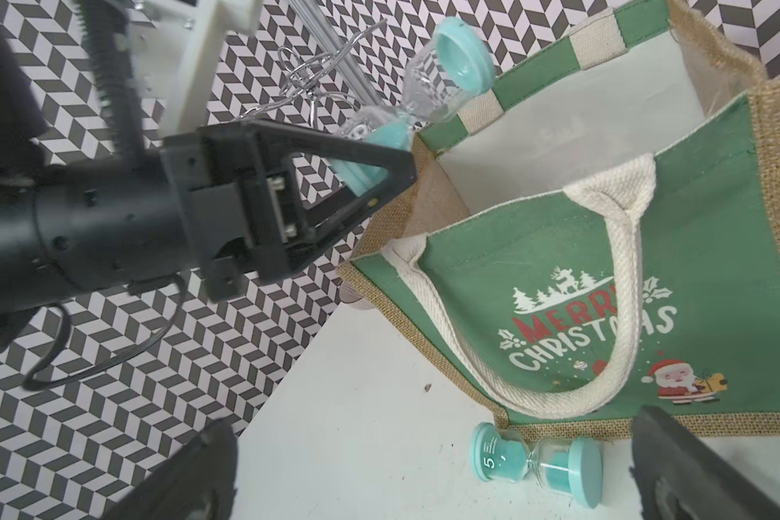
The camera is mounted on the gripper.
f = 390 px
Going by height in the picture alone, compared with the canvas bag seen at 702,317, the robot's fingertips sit lower.
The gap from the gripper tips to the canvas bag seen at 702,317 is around 0.214 meters.
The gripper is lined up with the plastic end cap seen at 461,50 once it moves 0.023 meters to the right and 0.068 meters up.
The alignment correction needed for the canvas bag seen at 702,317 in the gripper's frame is 0.166 meters to the right and 0.064 meters down.
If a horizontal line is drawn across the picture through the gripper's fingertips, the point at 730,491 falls below it.
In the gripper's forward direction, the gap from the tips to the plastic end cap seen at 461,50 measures 0.156 meters.
